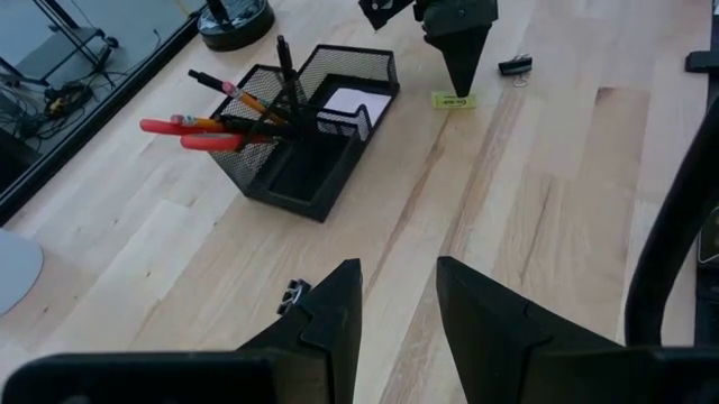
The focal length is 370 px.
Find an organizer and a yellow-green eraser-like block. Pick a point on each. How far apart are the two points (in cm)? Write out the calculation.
Organizer: pixel (290, 173), depth ≈ 40.2 cm
Yellow-green eraser-like block: pixel (445, 101), depth ≈ 42.2 cm
Gap across the image ≈ 19.6 cm
Depth gap = 42.2 − 40.2 = 2.0 cm
Total distance = √(gap across the image² + depth gap²) = √(19.6² + 2.0²) = 19.7 cm
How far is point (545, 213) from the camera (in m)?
0.323
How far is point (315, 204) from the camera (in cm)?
34.6
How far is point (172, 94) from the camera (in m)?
0.556
